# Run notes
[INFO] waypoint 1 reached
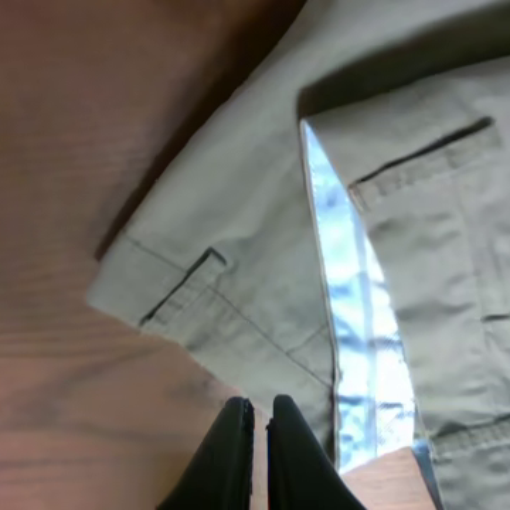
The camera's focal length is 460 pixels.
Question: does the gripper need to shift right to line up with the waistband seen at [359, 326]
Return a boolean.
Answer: True

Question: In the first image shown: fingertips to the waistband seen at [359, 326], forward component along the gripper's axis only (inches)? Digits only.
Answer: 4.0

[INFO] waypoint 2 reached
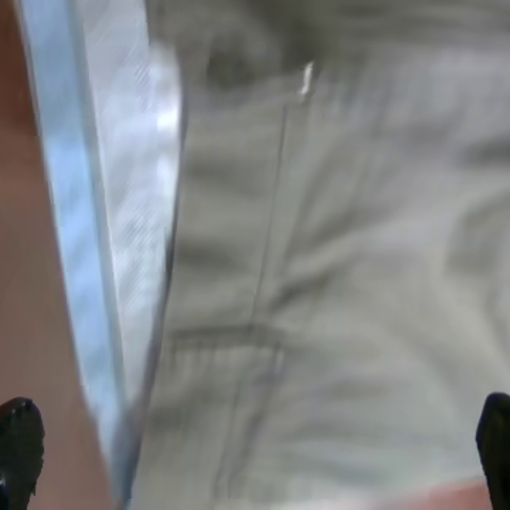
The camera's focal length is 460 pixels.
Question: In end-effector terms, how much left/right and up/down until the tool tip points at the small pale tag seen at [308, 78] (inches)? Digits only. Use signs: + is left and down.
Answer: -0.9, -2.2

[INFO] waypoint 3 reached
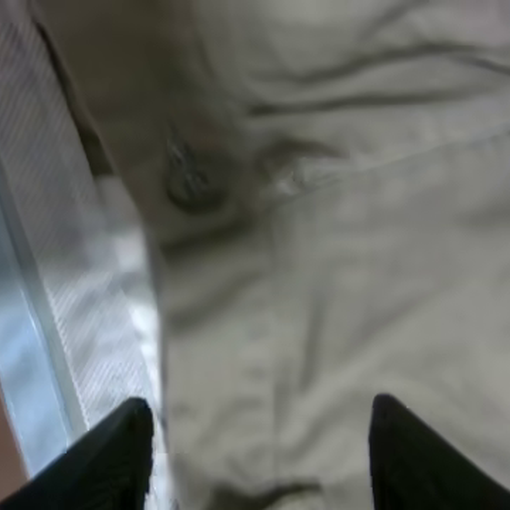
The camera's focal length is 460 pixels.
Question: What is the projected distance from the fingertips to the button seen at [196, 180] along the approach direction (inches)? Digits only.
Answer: 2.6

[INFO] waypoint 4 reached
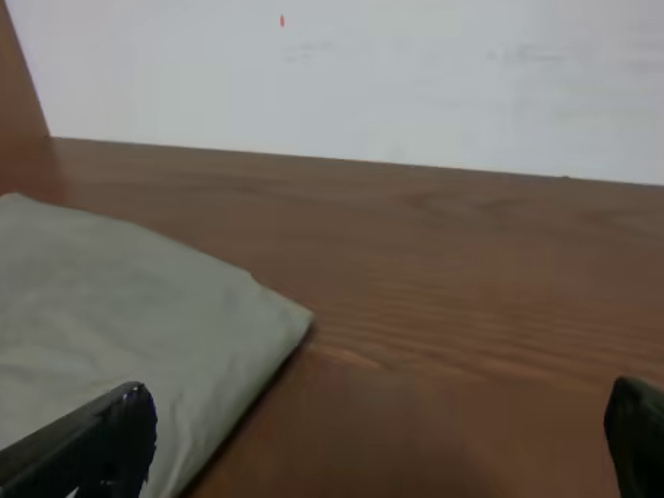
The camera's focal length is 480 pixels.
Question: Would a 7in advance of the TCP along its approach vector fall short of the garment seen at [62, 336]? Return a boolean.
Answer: False

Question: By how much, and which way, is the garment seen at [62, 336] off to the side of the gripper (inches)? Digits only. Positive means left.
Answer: +6.5

